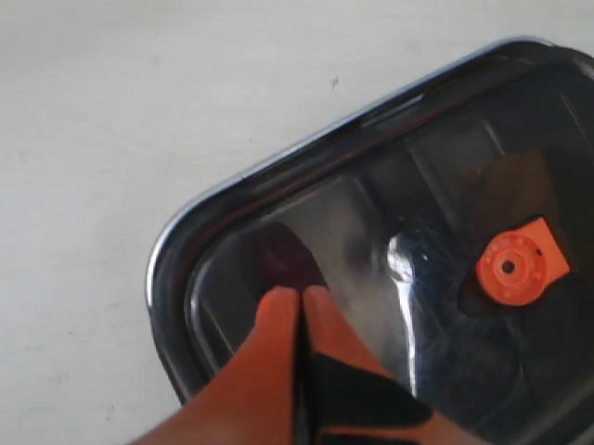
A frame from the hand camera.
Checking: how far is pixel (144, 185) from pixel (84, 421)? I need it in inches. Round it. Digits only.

4

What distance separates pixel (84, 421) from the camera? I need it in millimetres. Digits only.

209

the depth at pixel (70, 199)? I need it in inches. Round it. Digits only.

8

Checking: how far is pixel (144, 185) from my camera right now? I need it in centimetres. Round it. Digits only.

22

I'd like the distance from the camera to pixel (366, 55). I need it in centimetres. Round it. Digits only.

26

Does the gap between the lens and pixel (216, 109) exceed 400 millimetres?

no

